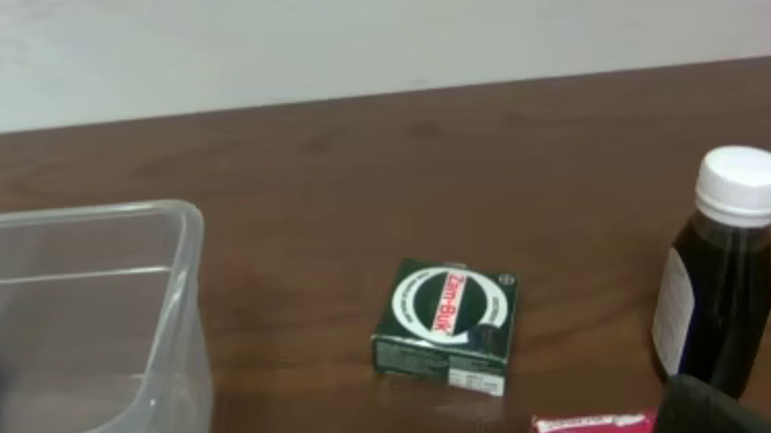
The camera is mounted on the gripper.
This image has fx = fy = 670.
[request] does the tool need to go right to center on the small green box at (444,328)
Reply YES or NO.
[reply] YES
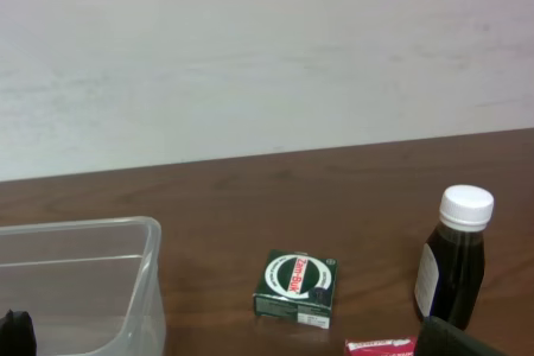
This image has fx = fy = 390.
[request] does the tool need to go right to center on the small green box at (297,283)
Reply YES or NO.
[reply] YES
